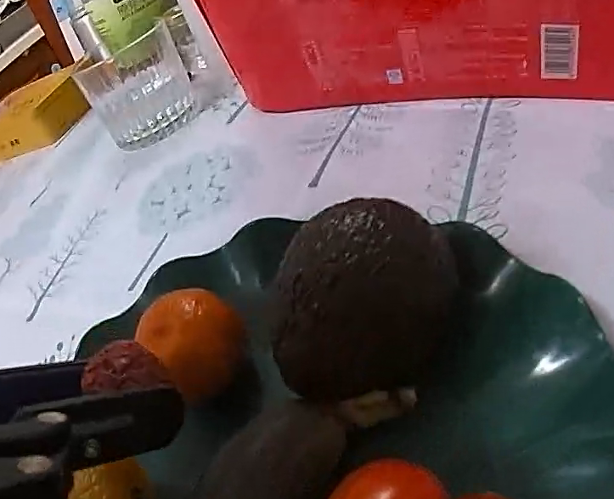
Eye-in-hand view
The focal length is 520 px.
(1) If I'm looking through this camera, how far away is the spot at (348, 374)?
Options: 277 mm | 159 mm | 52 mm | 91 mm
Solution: 159 mm
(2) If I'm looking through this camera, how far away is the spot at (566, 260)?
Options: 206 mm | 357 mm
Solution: 206 mm
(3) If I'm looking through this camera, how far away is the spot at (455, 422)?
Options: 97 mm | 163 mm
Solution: 163 mm
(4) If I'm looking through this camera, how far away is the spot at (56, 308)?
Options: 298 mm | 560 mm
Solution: 298 mm
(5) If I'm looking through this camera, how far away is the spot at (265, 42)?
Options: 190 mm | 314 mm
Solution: 314 mm
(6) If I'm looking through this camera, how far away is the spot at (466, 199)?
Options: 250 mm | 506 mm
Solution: 250 mm
